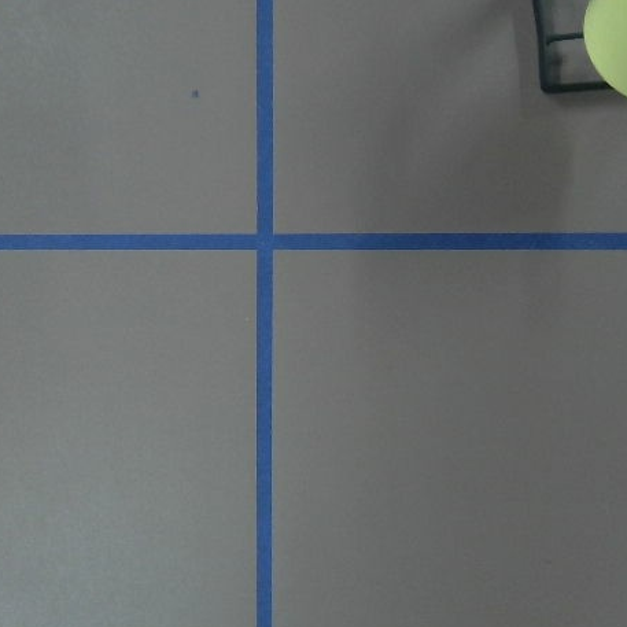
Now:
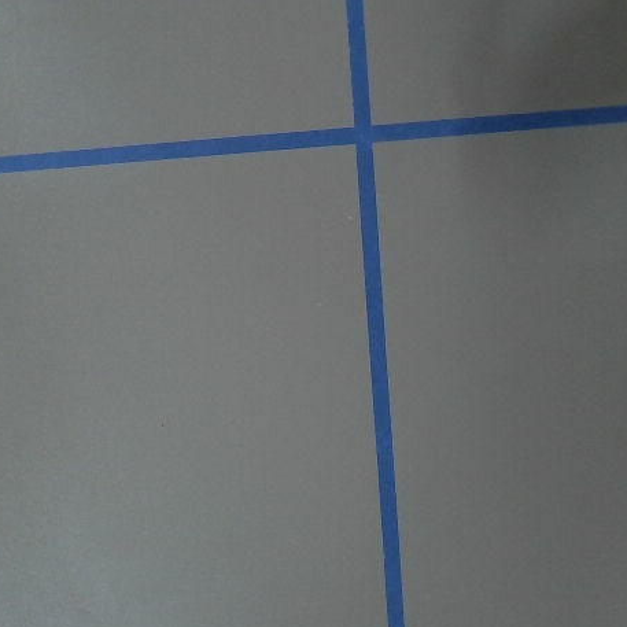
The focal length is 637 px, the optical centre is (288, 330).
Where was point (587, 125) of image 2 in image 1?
[482, 250]
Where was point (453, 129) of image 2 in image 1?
[350, 243]
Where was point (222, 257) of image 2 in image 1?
[129, 344]
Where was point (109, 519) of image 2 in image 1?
[17, 567]
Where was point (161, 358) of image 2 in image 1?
[69, 431]
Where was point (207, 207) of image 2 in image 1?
[118, 297]
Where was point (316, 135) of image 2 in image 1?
[220, 238]
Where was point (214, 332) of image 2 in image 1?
[117, 412]
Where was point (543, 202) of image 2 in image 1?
[432, 321]
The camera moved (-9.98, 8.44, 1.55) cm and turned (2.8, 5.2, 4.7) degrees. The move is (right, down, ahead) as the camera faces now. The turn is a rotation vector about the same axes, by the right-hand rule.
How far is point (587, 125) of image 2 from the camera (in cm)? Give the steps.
Same point in image 1: (482, 250)
Lens distortion: small
With the camera's turn undone = (482, 250) rotated by (-2.8, -5.2, -4.7) degrees = (414, 270)
Parallax in x = 414 − 587 = -173 px
Pixels from centre = 414 − 288 = 126 px
Depth = (focal length × move right − pixels from centre × move ahead) / parallax = (637 × (-9.98) − 126 × 1.55) / (-173) = (-6357.26 − 195.3) / (-173) = -6552.56 / (-173) = 37.9 cm
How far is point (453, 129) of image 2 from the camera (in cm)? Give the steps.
Same point in image 1: (350, 243)
Lens distortion: small
With the camera's turn undone = (350, 243) rotated by (-2.8, -5.2, -4.7) degrees = (286, 272)
Parallax in x = 286 − 453 = -167 px
Pixels from centre = 286 − 288 = -2 px
Depth = (focal length × move right − pixels from centre × move ahead) / parallax = (637 × (-9.98) − (-2) × 1.55) / (-167) = (-6357.26 − (-3.1)) / (-167) = -6354.16 / (-167) = 38.0 cm
